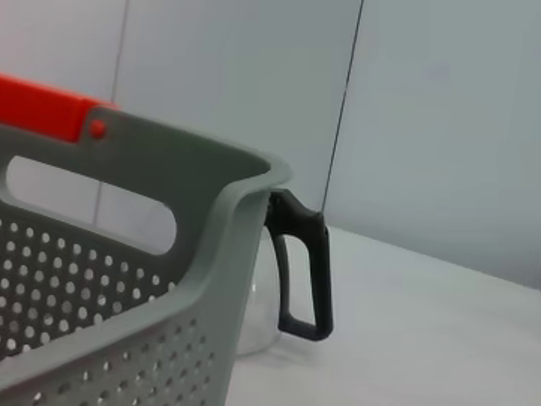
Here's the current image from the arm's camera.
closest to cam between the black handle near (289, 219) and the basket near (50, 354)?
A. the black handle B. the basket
B. the basket
